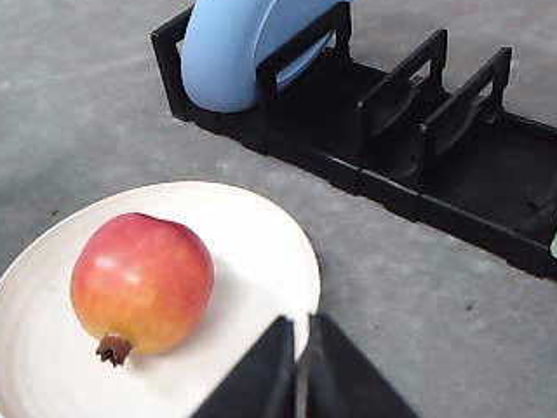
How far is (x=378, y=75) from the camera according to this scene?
2.013ft

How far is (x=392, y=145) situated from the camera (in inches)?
21.87

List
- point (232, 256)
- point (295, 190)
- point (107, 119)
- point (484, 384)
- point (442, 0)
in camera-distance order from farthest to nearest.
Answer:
1. point (442, 0)
2. point (107, 119)
3. point (295, 190)
4. point (232, 256)
5. point (484, 384)

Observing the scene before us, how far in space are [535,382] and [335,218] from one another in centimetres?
17.0

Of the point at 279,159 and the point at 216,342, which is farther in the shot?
the point at 279,159

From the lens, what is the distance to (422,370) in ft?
1.444

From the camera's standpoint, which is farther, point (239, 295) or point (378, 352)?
point (239, 295)

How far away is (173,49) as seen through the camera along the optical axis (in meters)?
0.597

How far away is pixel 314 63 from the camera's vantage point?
1.994 ft

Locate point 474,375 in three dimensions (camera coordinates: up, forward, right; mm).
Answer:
(-90, 434, 107)

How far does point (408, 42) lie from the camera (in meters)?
0.674

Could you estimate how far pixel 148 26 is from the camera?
755mm

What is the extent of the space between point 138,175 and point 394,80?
0.205 meters

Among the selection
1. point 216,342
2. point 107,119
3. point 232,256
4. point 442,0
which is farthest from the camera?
point 442,0

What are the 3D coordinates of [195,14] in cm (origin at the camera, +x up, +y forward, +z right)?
(12.1, 48.5, -5.2)

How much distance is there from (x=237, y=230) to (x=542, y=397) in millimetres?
210

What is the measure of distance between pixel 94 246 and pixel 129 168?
16.4 centimetres

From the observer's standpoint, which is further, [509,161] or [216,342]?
[509,161]

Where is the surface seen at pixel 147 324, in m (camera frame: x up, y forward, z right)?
(-0.062, 0.434, -0.071)

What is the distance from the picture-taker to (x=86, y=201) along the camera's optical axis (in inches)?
22.90

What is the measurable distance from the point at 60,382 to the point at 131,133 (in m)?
0.236

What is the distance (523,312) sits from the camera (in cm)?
45.8

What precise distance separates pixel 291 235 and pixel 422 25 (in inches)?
11.43
